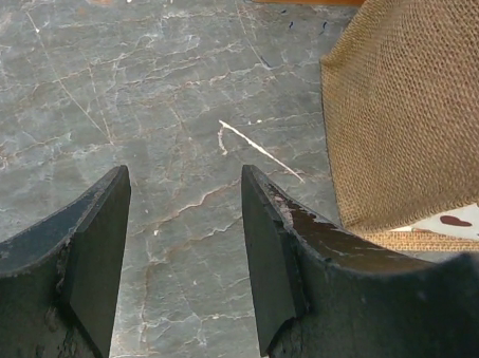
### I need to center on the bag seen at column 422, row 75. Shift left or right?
For the bag seen at column 422, row 75, it's right.

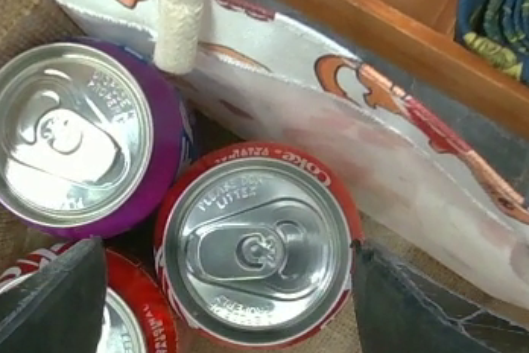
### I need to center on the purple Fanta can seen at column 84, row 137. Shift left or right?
For the purple Fanta can seen at column 84, row 137, it's left.

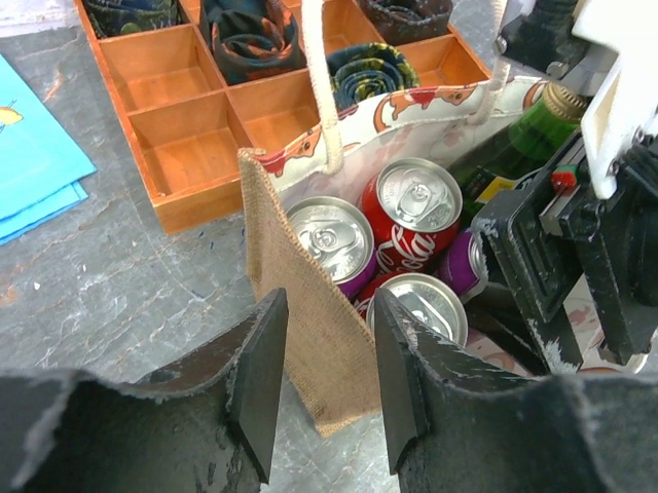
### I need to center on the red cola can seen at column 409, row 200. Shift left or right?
For the red cola can seen at column 409, row 200, it's right.

